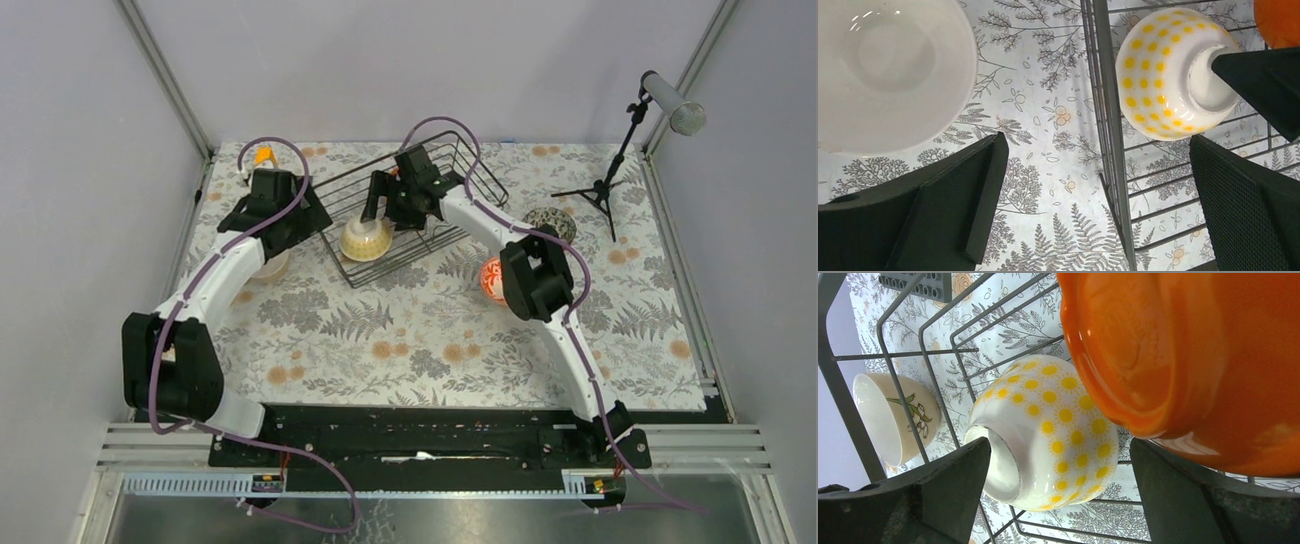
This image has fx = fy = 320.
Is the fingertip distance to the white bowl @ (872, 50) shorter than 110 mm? no
